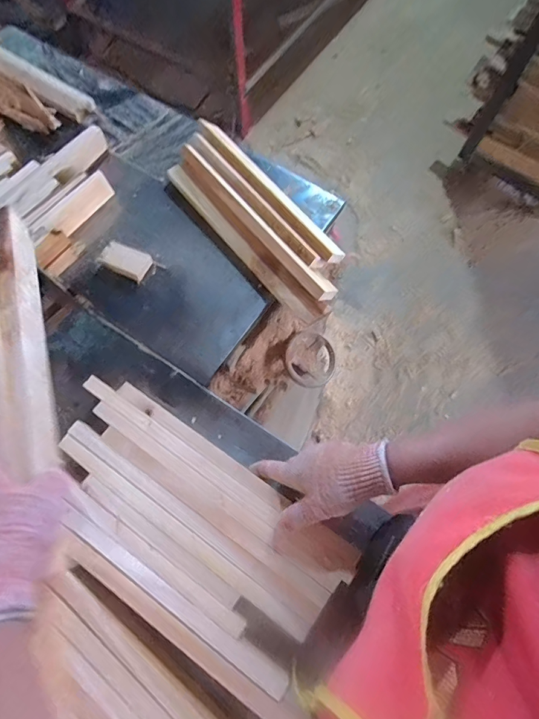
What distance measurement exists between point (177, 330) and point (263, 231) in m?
0.213

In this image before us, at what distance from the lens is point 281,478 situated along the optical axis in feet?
1.512

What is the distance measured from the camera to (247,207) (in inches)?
25.21

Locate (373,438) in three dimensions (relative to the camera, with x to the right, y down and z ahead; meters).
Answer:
(0.378, 0.288, 1.395)

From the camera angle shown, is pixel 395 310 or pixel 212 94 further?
pixel 212 94

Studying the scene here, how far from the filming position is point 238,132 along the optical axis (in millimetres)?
2017

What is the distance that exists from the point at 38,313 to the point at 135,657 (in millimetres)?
398

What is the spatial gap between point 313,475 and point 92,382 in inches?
12.47

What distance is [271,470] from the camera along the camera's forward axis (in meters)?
0.472

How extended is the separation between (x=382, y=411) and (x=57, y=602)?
124.1 cm

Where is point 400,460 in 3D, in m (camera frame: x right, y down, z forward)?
(0.141, 0.108, 0.409)

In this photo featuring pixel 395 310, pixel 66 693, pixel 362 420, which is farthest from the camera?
pixel 395 310

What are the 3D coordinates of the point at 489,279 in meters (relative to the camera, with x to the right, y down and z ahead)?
(1.074, -0.390, 1.865)

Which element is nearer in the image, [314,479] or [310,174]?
[314,479]

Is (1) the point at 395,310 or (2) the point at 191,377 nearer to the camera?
(2) the point at 191,377

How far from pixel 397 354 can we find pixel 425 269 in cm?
51.7

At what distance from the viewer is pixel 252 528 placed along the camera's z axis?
0.454 meters

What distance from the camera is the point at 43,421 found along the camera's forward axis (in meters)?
0.400

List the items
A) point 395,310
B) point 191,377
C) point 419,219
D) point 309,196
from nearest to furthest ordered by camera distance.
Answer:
point 191,377 → point 309,196 → point 395,310 → point 419,219

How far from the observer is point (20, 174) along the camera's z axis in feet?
2.173

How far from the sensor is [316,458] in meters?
0.451

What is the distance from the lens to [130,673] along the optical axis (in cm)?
40.7

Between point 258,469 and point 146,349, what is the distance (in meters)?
0.255
